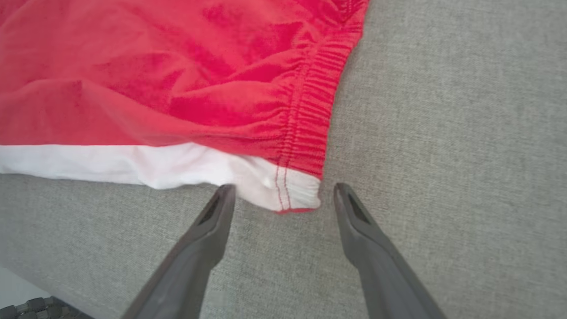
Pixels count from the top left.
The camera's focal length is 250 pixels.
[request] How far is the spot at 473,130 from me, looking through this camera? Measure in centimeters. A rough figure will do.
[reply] 12 cm
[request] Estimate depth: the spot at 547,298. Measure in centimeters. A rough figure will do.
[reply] 10 cm
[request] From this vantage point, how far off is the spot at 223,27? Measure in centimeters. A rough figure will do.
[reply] 15 cm
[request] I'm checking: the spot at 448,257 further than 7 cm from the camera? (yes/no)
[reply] yes
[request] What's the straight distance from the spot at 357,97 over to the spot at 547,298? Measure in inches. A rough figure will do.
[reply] 5 in
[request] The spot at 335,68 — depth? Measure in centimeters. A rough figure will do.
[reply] 12 cm
